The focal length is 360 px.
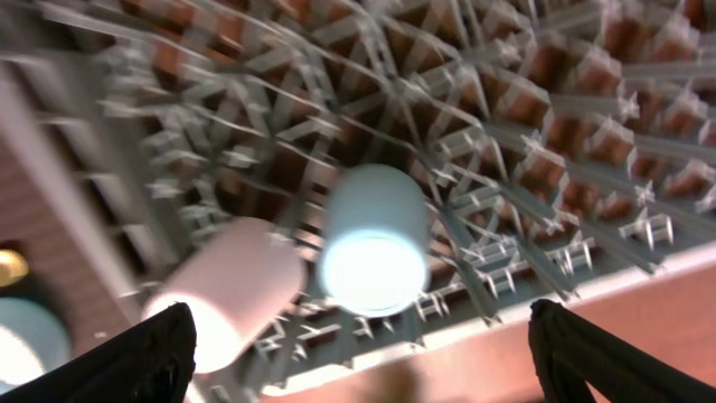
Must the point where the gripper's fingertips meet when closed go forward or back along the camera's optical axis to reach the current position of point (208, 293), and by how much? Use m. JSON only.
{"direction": "forward", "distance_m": 0.104}

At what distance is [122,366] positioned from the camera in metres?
0.07

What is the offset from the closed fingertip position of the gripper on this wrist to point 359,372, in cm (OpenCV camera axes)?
(0.5, 13.9, 27.0)

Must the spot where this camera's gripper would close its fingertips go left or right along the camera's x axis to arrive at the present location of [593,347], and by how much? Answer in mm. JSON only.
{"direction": "right", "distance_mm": 47}

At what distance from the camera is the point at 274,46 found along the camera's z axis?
0.870ft

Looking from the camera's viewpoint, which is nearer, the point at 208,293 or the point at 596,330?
the point at 596,330

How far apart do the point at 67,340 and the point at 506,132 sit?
1.468 feet

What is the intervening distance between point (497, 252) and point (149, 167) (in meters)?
0.29

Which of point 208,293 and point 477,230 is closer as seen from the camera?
point 208,293

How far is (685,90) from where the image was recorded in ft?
0.86

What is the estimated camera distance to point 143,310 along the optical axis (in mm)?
241

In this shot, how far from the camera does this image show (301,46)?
0.858 feet

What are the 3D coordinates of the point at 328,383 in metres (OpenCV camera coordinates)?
(-0.027, 0.189, 0.371)

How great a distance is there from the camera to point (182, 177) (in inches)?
11.95

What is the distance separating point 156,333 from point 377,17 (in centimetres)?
24.3

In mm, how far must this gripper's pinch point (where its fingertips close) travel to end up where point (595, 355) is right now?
53

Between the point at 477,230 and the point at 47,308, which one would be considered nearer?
the point at 477,230

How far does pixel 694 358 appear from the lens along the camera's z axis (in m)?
0.35

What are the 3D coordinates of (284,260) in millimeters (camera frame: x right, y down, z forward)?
(-48, 42, 250)

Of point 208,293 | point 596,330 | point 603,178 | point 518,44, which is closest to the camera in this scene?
point 596,330

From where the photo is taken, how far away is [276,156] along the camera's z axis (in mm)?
294

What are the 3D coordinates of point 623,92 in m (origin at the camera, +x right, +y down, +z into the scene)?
(0.200, -0.080, 0.267)

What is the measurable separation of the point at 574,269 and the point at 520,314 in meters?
0.06

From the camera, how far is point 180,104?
0.910 feet

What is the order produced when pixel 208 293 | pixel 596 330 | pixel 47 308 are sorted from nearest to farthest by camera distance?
pixel 596 330, pixel 208 293, pixel 47 308

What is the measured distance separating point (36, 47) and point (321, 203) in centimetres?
21.1

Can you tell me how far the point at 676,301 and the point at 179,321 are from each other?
0.43 m
